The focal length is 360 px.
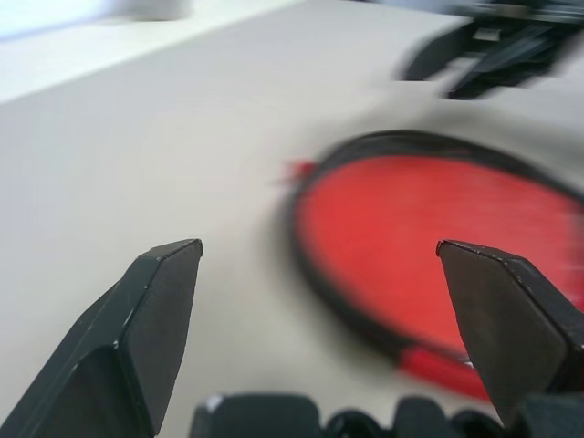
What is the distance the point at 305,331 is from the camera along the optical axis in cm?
17.8

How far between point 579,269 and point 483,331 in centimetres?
16.9

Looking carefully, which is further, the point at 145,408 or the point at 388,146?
the point at 388,146

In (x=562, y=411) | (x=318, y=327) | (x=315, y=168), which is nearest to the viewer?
(x=562, y=411)

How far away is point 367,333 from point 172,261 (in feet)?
0.367

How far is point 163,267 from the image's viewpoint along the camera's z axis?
0.075 m

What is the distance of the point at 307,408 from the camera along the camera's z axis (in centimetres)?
5.2

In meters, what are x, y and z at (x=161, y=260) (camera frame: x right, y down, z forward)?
(-0.027, 0.008, 0.076)

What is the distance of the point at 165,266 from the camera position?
7.6 centimetres

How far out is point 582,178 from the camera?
0.273m

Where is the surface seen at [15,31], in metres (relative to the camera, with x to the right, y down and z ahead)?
(-0.339, -0.238, 0.436)

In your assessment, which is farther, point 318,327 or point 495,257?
point 318,327

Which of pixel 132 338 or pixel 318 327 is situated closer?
pixel 132 338

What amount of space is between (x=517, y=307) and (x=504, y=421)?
0.024 m

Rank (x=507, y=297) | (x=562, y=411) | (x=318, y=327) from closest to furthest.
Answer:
(x=562, y=411) → (x=507, y=297) → (x=318, y=327)

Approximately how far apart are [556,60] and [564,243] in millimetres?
121

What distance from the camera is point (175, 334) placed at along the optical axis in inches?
3.11

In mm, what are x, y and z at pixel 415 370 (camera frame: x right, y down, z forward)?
(52, 62, 150)

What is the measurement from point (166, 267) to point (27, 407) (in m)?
0.032

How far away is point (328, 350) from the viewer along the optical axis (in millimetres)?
170

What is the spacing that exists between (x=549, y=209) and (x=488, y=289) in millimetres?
207

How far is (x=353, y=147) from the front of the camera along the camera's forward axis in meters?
0.277

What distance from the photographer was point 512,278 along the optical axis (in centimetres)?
7.2
